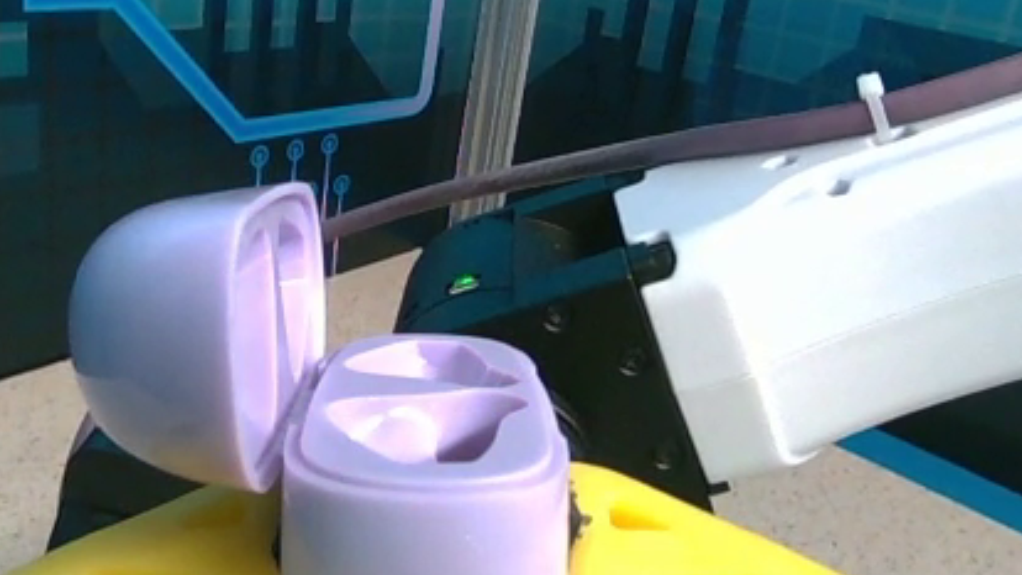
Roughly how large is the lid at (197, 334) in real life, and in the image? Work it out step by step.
True span: about 2.0 cm
Edge pixels: (197, 198), (197, 479)
Apparent span = 479 - 198 = 281 px
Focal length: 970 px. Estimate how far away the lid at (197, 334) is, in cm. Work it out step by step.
Depth = focal length * true span / apparent span = 970 * 2.0 / 281 = 6.9 cm
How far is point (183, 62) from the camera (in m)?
0.677
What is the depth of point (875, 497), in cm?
63.2
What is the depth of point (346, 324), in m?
0.772
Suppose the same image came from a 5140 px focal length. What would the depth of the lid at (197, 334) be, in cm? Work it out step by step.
Depth = focal length * true span / apparent span = 5140 * 2.0 / 281 = 36.6 cm
